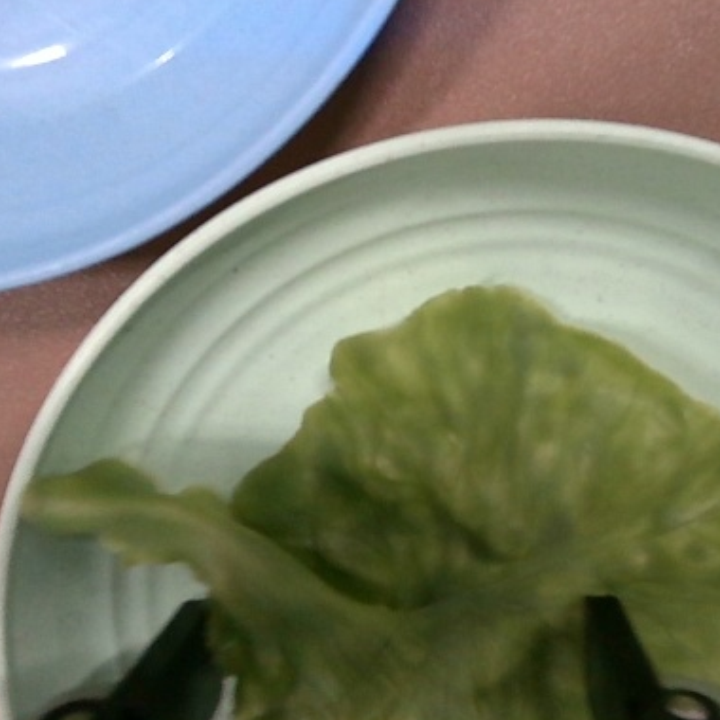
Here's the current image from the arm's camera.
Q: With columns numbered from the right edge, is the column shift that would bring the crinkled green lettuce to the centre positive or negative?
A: positive
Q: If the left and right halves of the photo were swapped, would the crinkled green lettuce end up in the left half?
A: yes
